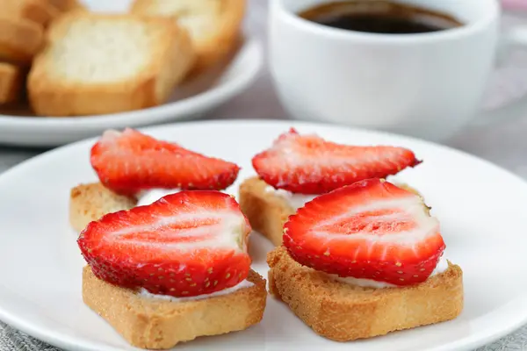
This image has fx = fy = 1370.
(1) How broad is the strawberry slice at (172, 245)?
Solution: About 2.5 cm
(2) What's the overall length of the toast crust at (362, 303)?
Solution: About 4.8 cm
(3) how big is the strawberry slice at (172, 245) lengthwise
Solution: About 4.1 cm
